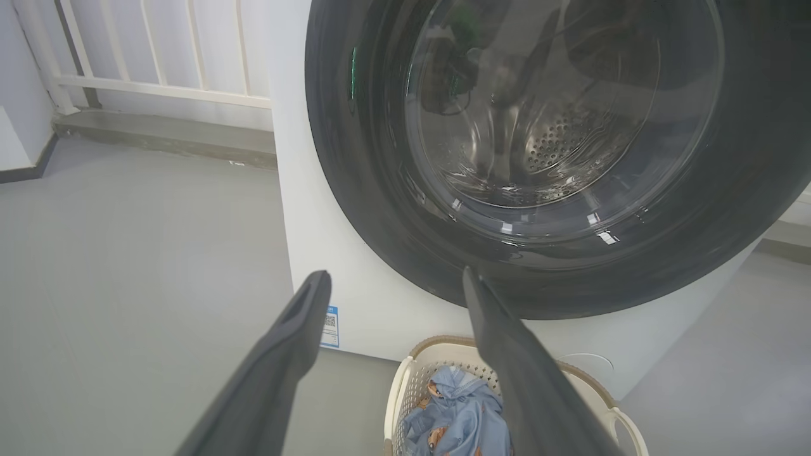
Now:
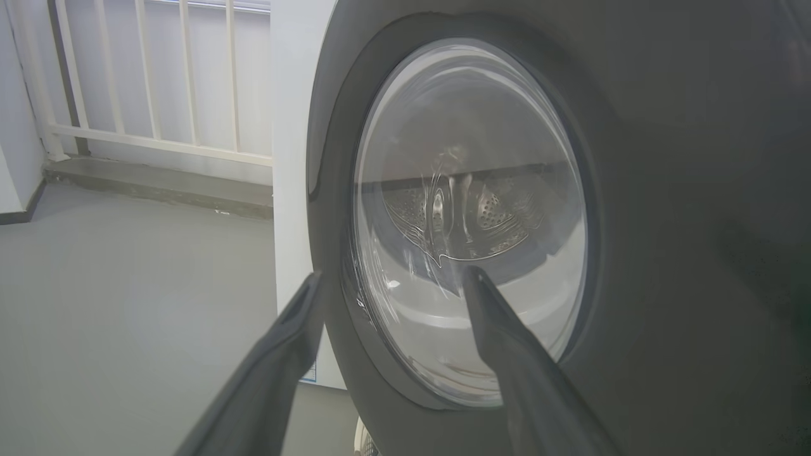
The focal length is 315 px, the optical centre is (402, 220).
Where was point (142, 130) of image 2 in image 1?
[147, 75]
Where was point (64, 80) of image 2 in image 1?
[62, 24]
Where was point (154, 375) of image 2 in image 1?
[167, 337]
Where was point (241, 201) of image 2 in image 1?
[256, 150]
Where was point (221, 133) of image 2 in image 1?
[229, 75]
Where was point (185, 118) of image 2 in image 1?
[189, 60]
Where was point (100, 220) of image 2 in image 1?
[113, 174]
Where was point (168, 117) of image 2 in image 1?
[171, 59]
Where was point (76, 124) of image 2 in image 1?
[80, 73]
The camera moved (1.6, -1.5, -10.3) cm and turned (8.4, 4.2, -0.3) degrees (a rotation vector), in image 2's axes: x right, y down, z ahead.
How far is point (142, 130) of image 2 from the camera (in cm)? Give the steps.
In image 1: (147, 75)
Lens distortion: too large to triangulate
Depth by eye ≈ 119.3 cm
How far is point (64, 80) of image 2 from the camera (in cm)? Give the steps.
In image 1: (62, 24)
Lens distortion: too large to triangulate
Depth by eye ≈ 111.9 cm
